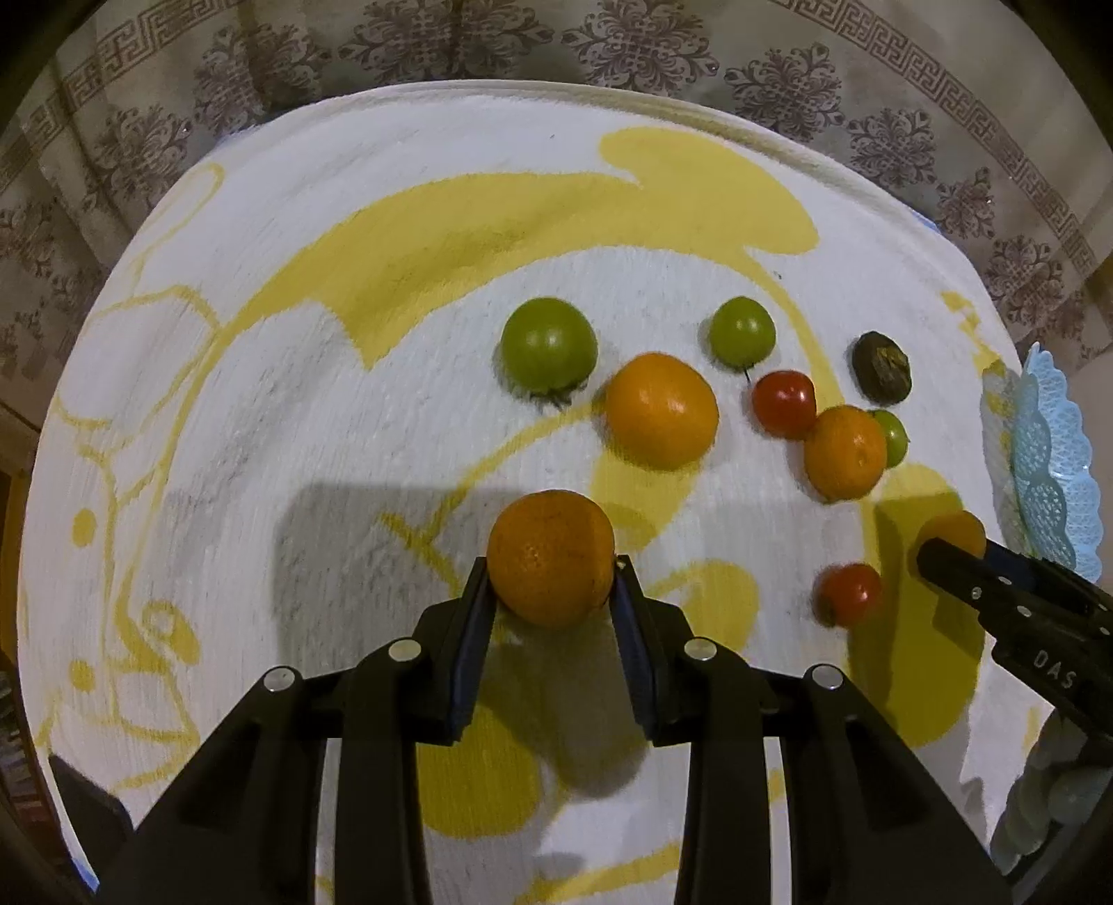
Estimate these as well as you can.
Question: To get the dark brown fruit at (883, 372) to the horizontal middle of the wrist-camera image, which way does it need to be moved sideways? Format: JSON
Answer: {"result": "left"}

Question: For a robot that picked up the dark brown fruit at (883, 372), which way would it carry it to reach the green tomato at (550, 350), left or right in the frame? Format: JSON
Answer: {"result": "left"}

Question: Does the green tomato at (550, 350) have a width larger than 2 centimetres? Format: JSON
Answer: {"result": true}

